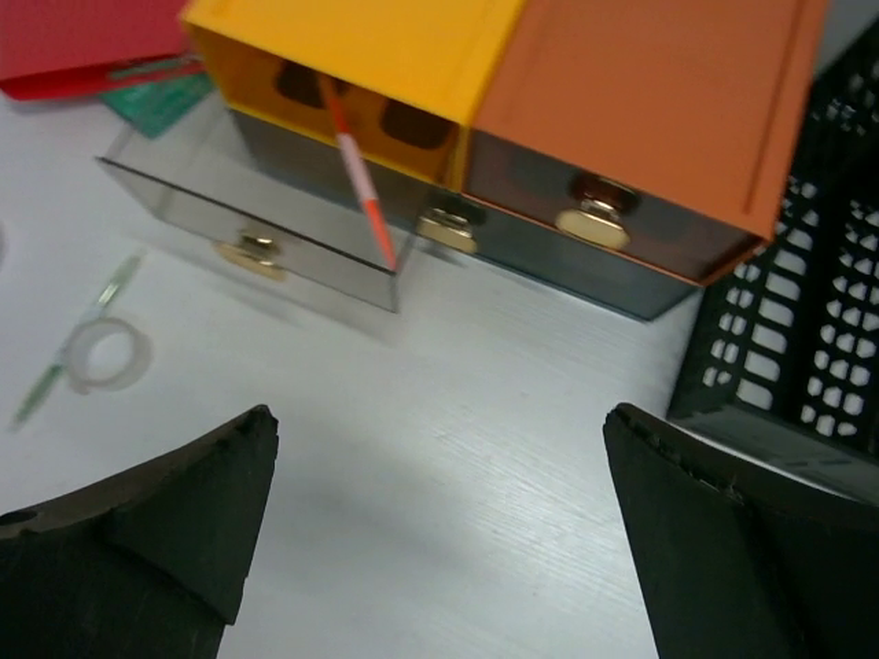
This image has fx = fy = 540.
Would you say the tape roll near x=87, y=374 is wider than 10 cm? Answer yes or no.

No.

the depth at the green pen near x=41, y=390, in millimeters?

376 mm.

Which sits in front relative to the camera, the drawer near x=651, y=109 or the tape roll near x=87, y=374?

The drawer, by the look of it.

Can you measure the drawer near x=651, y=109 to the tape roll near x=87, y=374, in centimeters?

They're about 40.4 cm apart.

